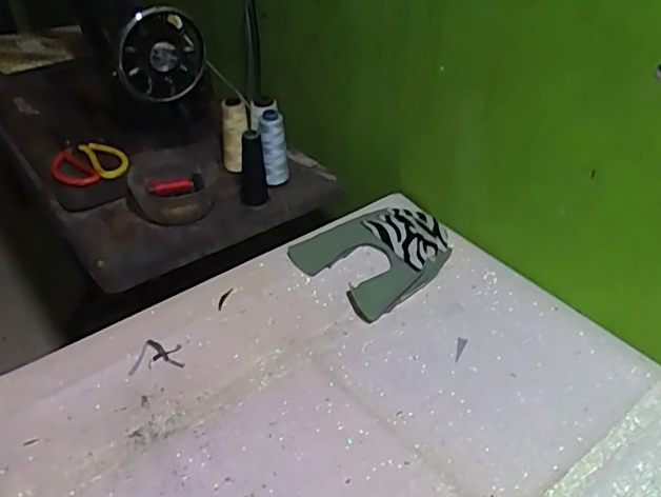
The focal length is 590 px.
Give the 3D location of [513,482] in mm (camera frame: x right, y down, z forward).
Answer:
(163, 209, 525)

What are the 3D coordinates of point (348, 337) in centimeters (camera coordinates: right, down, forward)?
(2.1, 10.0, 66.0)

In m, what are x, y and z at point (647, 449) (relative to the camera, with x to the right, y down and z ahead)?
(0.297, 0.188, 0.550)

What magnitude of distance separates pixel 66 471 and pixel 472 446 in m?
0.373

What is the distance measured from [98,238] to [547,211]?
1.892 ft

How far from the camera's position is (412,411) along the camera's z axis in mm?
584

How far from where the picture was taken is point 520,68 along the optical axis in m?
0.644

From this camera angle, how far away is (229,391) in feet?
1.999

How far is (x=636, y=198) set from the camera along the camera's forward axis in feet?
1.908

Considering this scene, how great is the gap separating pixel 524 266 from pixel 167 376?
0.440 m

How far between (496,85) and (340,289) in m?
0.299

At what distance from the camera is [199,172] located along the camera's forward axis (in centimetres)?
85.8

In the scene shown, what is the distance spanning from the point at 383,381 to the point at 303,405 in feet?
0.288

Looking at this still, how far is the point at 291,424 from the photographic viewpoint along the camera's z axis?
0.574 metres

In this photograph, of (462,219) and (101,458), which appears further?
(462,219)

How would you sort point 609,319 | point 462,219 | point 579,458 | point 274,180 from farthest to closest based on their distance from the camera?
point 274,180 → point 462,219 → point 609,319 → point 579,458

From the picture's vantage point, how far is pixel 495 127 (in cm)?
70.3

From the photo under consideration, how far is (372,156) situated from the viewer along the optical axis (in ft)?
2.928

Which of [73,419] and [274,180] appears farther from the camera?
[274,180]

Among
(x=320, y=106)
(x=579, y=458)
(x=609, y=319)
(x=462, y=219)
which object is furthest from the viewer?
(x=320, y=106)

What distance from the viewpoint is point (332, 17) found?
35.37 inches

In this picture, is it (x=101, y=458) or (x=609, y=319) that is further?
(x=609, y=319)

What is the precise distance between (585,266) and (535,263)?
65mm
